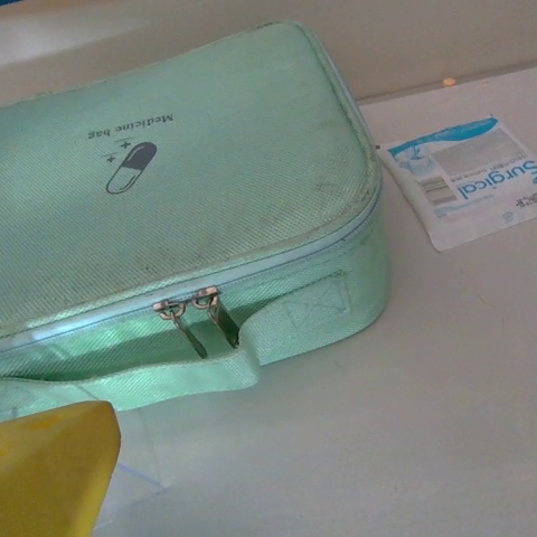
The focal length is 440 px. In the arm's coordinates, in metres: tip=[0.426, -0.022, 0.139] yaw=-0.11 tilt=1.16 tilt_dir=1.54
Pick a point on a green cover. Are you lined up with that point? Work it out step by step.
Green cover: pixel (206, 165)
Where the gripper would land if lowered vertically: (384, 526)
Gap right in the picture ≈ -0.074 m
Gap up in the picture ≈ 0.149 m
Picture right, in the arm's axes = (cos(yaw), sin(yaw)) = (cos(-0.11), sin(-0.11)) = (0.994, -0.110)
Picture up, in the arm's axes = (-sin(yaw), cos(yaw)) = (0.110, 0.994)
Move = gap right × picture right + gap up × picture up = -0.074 × (0.994, -0.110) + 0.149 × (0.110, 0.994) = (-0.057, 0.156) m
Goal = tip + move = (0.426, -0.022) + (-0.057, 0.156) = (0.369, 0.134) m
Distance to move = √((-0.057)² + 0.156²) = 0.166 m
Lined up (within 0.02 m)? 0.166 ≥ 0.02, so no
